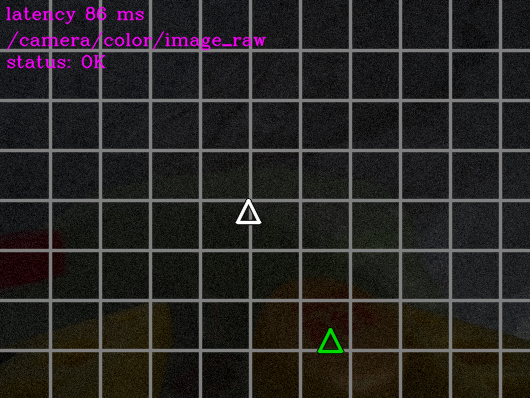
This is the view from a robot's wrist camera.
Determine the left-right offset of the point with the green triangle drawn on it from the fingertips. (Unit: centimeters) 1 centimeter right
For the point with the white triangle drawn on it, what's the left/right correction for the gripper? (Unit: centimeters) 1 centimeter left
